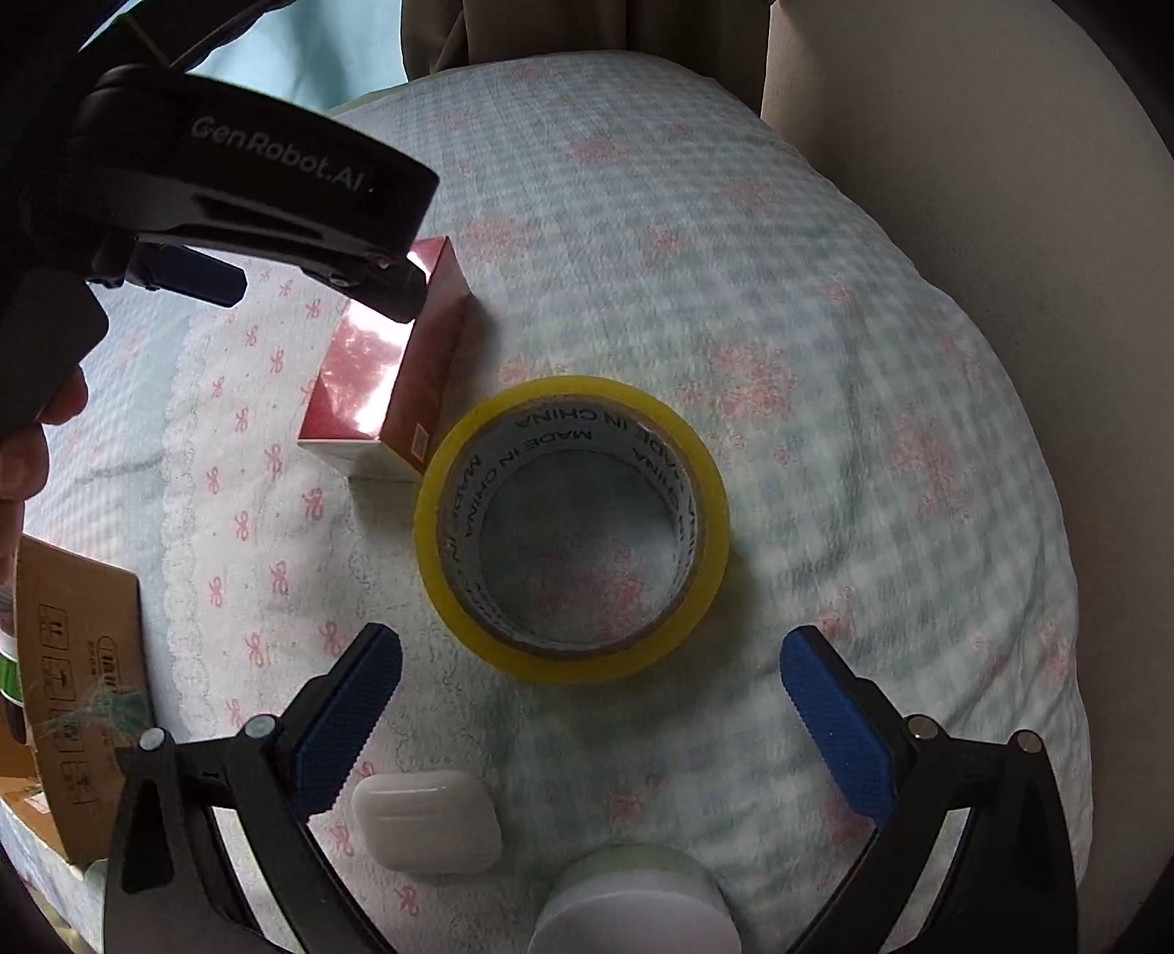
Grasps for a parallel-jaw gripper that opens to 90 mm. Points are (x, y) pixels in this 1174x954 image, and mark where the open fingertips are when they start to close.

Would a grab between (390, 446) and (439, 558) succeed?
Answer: No

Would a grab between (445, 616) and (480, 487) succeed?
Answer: No

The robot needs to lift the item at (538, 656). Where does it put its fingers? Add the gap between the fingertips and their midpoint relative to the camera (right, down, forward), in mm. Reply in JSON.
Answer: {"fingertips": [[422, 592], [511, 561]], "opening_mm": 35, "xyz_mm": [-42, 26, 151]}

